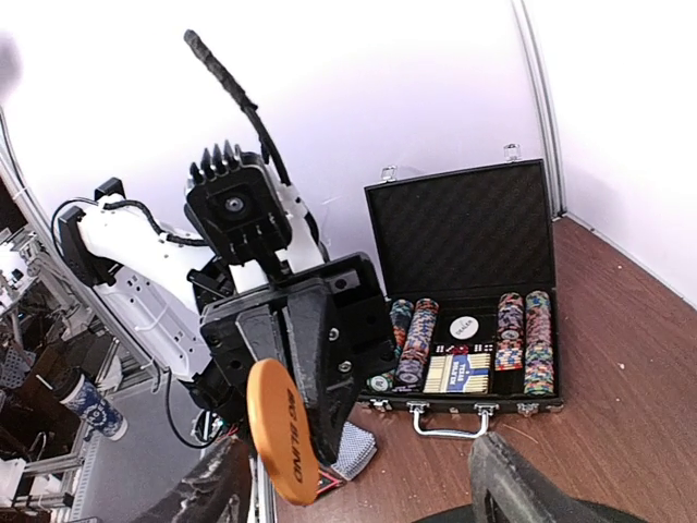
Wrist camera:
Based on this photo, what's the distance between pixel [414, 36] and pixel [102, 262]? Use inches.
23.1 inches
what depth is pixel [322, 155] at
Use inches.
24.7 inches
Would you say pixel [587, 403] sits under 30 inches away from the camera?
yes
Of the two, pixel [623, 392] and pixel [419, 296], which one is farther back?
pixel [419, 296]
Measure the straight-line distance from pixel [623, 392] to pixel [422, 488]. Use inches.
11.5 inches
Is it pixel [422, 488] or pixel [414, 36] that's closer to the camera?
pixel [422, 488]
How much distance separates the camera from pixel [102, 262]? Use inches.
15.2 inches
